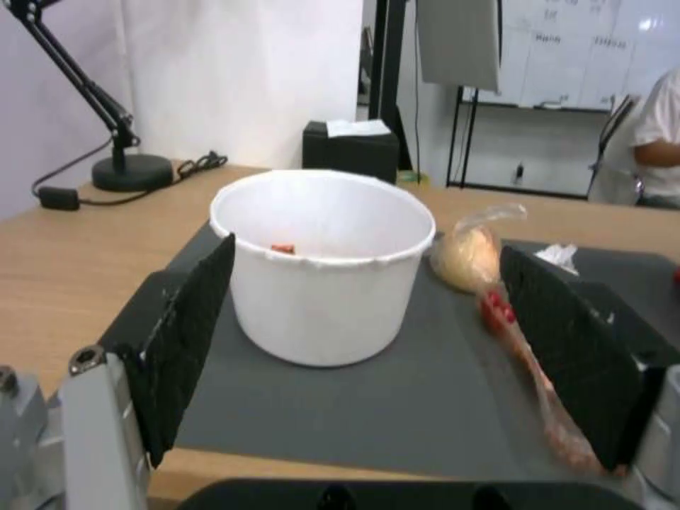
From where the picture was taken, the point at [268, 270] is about 0.287 metres away.
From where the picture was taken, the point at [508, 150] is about 2.958 metres away.
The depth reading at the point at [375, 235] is 0.441 metres.
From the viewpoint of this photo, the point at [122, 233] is 0.525 metres away.
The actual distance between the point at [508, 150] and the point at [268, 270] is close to 3.149 metres.
